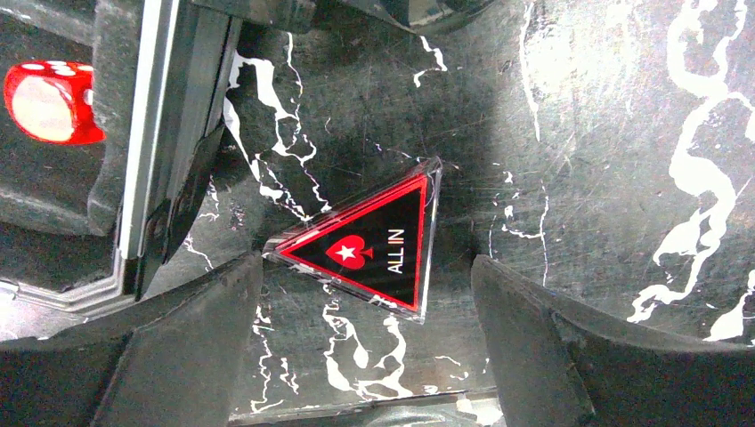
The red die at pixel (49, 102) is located one hundred five millimetres from the end effector's fingertips.
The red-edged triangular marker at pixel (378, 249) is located twelve millimetres from the end effector's fingertips.
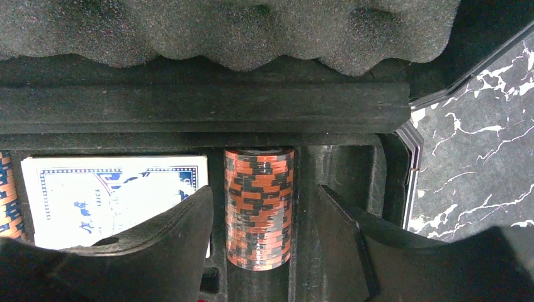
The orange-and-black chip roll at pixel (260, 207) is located eleven millimetres from the end effector's fingertips.
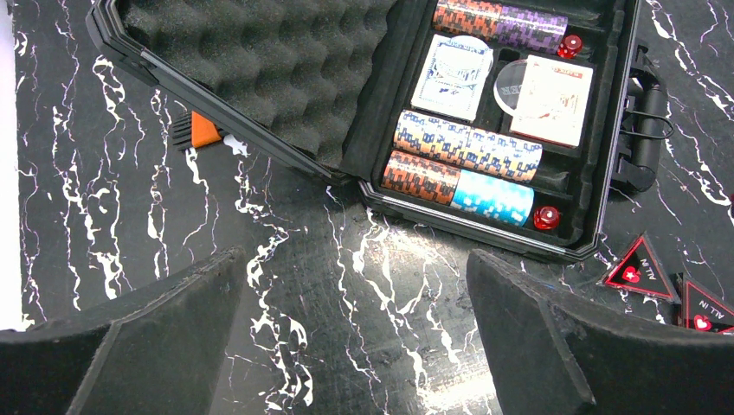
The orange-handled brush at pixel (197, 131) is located three hundred thirty-eight millimetres from the end effector's fingertips.
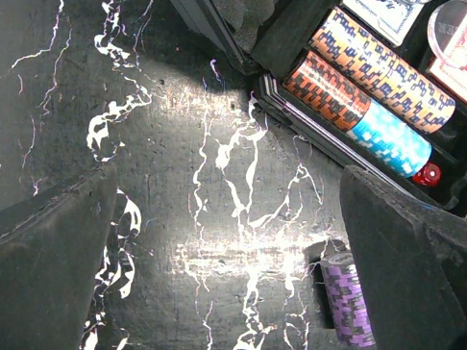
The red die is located two hundred eighty-one millimetres from the end effector's fingertips.
